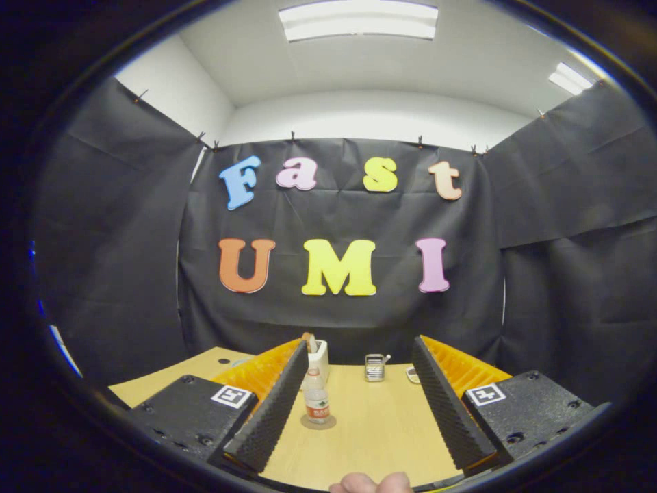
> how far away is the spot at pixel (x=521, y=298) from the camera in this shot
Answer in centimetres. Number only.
73.6
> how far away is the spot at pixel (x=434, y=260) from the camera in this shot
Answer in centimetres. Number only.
96.4
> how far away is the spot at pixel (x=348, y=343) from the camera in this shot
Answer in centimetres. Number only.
91.0
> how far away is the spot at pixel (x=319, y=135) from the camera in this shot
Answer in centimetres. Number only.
139.6
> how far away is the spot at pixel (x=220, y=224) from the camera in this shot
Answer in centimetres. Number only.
120.5
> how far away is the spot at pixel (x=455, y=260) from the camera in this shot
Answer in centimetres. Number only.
95.6
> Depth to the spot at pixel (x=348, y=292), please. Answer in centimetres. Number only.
98.4
